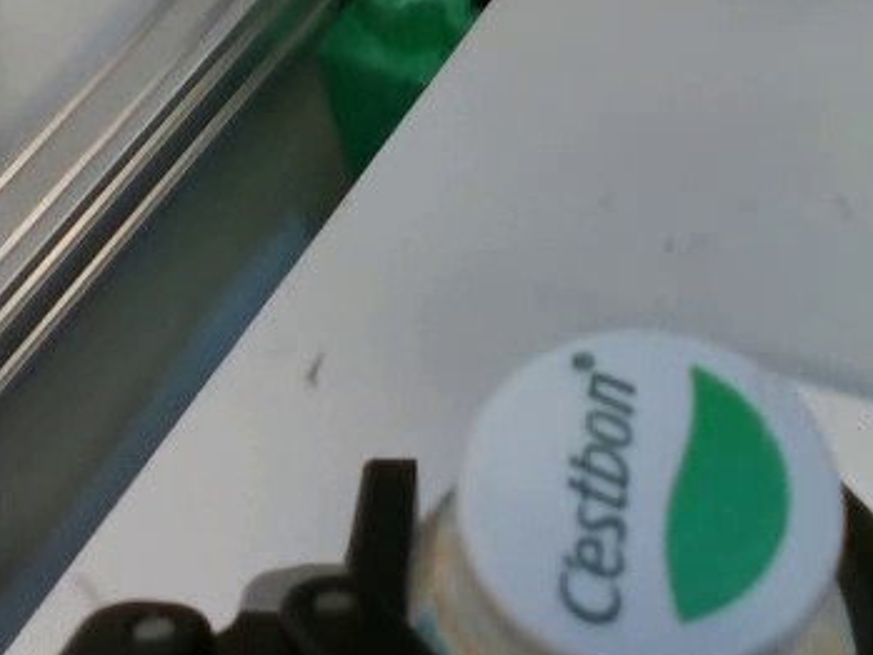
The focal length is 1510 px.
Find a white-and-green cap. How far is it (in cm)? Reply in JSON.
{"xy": [649, 496], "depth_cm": 14.4}
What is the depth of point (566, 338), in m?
0.624
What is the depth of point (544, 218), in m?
0.664
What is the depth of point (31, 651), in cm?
58.4
